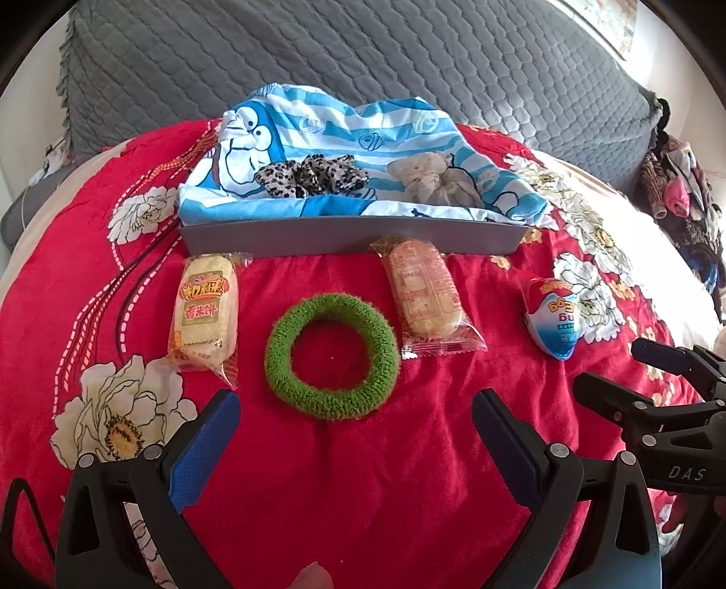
What's the depth of the leopard scrunchie at (311,175) in this frame?
Answer:
approximately 22.4 cm
what depth is pixel (169,202) at
Answer:
approximately 23.0 cm
how far between the grey tray at (345,236) and pixel (439,508)
Answer:
approximately 19.3 cm
Let me know the depth of the grey tray at (345,236).
Answer:
approximately 20.7 cm
depth from camera for pixel (204,427)
Answer:
approximately 7.9 cm
the depth at pixel (276,258)?
Answer:
approximately 21.4 cm
How far is the leopard scrunchie at (311,175) to the beige scrunchie at (431,181)?
Answer:
approximately 11.0 cm
how far apart pixel (520,412) and pixel (169,202)
Answer:
approximately 36.2 cm
